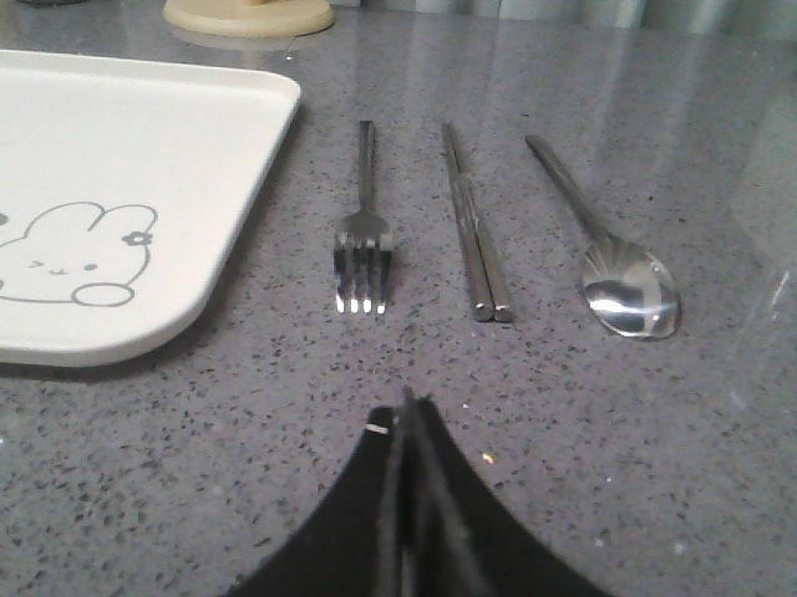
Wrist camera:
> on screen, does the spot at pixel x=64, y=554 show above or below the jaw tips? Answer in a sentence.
The spot at pixel x=64, y=554 appears below the jaw tips in the image.
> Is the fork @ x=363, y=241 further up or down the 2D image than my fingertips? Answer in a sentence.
The fork @ x=363, y=241 is further up in the 2D image.
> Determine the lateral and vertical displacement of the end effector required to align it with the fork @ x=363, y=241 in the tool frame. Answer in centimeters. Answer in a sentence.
Translate 1.7 cm left and 0.2 cm up.
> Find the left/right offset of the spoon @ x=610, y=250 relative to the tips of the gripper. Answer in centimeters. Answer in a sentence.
I'd say 8.8 cm right.
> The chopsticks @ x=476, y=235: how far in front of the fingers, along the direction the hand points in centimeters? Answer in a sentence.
The chopsticks @ x=476, y=235 are 15.7 cm ahead.
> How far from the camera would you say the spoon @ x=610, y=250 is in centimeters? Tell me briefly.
Close to 26.3 cm.
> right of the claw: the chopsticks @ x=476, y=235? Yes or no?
yes
